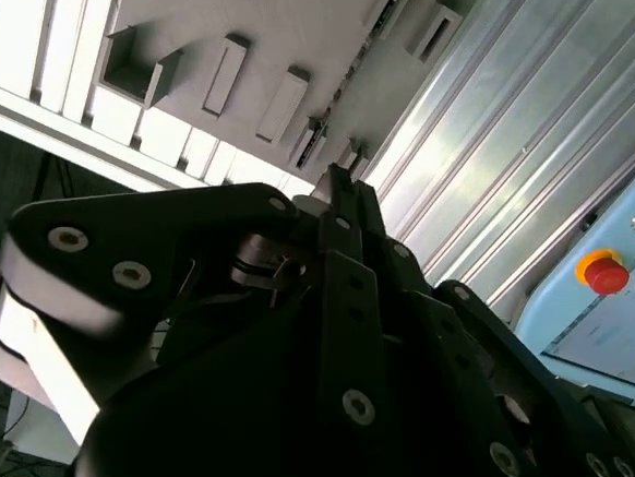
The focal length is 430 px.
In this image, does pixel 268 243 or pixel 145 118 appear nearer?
pixel 268 243

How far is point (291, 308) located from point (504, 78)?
0.965 feet

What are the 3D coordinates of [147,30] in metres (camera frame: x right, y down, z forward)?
(-0.118, -0.144, 0.292)

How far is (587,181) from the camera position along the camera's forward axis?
0.356 meters

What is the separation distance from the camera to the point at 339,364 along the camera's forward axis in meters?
0.072

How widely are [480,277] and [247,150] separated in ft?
0.817

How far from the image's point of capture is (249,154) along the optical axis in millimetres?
350

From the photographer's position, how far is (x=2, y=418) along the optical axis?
1.923 m

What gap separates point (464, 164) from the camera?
35.0 centimetres

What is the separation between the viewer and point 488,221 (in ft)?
1.244

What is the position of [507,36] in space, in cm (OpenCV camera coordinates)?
(13.2, -14.0, 29.5)

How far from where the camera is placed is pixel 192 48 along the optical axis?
0.977 feet

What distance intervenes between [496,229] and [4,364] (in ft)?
1.224

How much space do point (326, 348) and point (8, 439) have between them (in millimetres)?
2454

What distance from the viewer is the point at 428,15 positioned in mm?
281

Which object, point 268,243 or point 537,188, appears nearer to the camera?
point 268,243

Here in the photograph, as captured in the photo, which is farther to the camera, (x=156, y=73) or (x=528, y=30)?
(x=528, y=30)

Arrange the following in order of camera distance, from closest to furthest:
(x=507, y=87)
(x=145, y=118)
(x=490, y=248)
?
(x=507, y=87) < (x=145, y=118) < (x=490, y=248)

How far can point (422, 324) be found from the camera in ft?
0.307

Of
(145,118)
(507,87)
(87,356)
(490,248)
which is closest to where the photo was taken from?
(87,356)

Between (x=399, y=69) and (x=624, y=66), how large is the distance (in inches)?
6.36

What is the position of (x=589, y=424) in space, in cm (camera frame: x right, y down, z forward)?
(5.7, 3.9, 9.1)

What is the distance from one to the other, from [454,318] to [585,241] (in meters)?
0.312
